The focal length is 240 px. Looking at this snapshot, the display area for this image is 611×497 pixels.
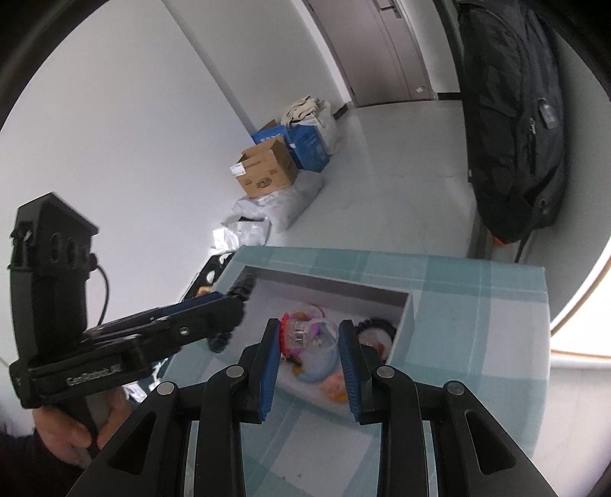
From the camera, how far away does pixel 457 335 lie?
0.559 ft

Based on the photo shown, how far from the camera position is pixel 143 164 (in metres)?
0.740

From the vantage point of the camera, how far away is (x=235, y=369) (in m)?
0.077

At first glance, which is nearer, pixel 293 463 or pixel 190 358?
pixel 293 463

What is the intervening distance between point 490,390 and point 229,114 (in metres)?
1.394

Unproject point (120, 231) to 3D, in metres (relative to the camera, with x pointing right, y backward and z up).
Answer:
(-0.784, -0.721, 0.139)

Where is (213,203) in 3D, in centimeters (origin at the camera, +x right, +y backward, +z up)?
(-48.7, -106.6, 30.6)

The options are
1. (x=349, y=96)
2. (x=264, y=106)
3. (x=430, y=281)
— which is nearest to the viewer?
(x=430, y=281)

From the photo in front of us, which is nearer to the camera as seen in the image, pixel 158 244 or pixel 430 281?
pixel 430 281

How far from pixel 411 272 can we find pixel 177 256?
103.1 cm

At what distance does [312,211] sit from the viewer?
109.6cm

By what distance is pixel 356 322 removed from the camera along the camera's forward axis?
0.221 m

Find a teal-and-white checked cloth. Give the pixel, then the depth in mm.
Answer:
(477, 291), 184 mm

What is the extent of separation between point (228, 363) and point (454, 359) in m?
0.240

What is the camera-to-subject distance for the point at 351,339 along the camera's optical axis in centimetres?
9.8

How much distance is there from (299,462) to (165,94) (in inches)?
50.39

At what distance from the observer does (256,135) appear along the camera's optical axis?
1163mm

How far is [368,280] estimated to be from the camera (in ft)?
0.819
